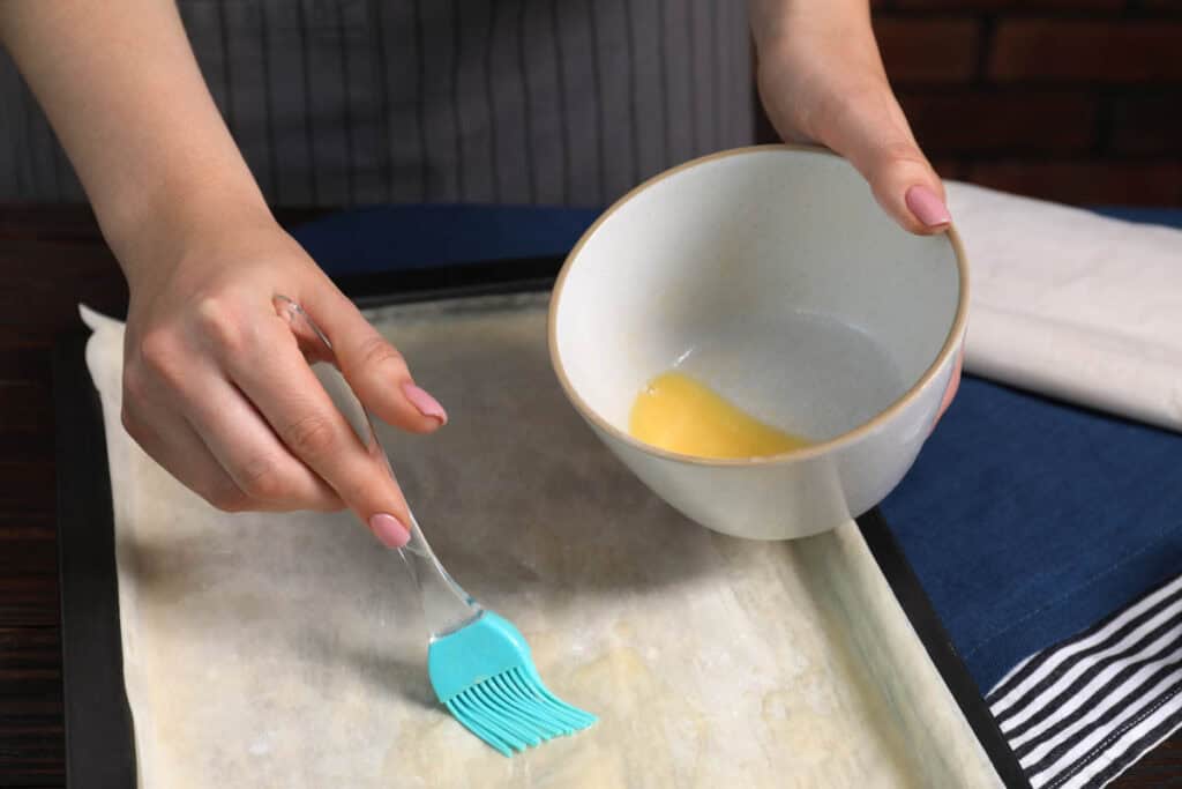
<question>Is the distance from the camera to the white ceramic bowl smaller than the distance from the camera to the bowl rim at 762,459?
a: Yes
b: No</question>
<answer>b</answer>
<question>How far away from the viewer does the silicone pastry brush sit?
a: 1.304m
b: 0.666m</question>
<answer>b</answer>
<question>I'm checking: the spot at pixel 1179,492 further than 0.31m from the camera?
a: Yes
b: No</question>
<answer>a</answer>
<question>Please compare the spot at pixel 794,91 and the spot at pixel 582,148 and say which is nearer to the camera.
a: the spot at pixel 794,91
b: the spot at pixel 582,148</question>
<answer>a</answer>
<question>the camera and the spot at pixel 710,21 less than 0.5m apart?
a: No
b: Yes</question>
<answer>a</answer>
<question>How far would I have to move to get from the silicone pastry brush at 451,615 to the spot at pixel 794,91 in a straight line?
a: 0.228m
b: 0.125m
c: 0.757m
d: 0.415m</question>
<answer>a</answer>
